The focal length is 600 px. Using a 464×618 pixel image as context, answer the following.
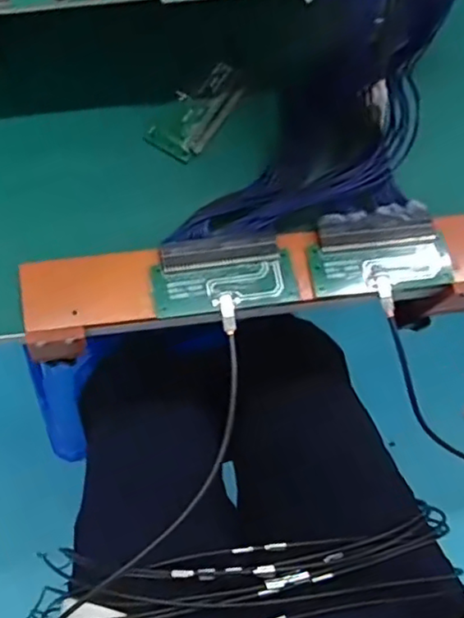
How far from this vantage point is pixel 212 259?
0.43 m

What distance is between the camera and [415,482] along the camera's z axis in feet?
2.09

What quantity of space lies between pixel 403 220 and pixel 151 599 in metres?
0.35

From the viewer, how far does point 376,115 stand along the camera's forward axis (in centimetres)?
37.5

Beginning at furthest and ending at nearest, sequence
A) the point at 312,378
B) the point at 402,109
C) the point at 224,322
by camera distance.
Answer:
1. the point at 312,378
2. the point at 402,109
3. the point at 224,322

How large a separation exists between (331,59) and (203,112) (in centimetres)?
10.2

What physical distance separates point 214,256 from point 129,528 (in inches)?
10.25

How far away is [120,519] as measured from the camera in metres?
0.52

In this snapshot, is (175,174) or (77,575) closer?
(175,174)

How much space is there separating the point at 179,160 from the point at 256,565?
1.055 feet

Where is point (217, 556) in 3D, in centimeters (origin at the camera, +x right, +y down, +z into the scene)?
(-1.4, 20.2, 47.6)

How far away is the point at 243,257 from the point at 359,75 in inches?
5.16

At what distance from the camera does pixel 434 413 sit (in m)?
0.63

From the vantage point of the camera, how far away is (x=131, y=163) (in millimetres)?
449

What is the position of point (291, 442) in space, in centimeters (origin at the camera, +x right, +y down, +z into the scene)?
(5.4, 13.6, 60.6)

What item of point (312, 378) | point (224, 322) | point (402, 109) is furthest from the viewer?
point (312, 378)

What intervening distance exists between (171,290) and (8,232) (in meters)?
0.13

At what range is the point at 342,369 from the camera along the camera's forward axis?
2.027 feet

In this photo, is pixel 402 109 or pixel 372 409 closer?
pixel 402 109

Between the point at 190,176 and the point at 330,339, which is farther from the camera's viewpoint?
the point at 330,339

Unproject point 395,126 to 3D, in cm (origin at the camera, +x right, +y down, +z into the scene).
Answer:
(10.8, -12.4, 46.6)

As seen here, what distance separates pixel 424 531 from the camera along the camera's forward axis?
552 millimetres

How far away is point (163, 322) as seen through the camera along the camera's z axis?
41.2cm
